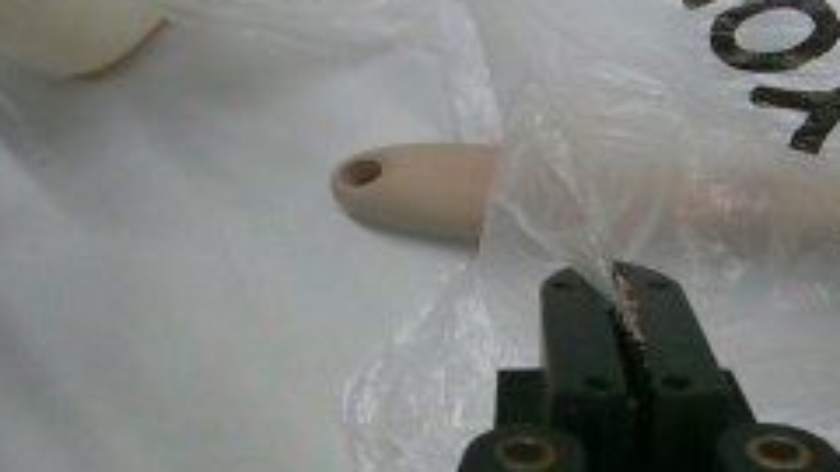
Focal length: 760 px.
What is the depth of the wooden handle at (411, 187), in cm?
19.9
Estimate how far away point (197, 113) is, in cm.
23.7
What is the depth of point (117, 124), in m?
0.245
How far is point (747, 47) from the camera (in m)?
0.182
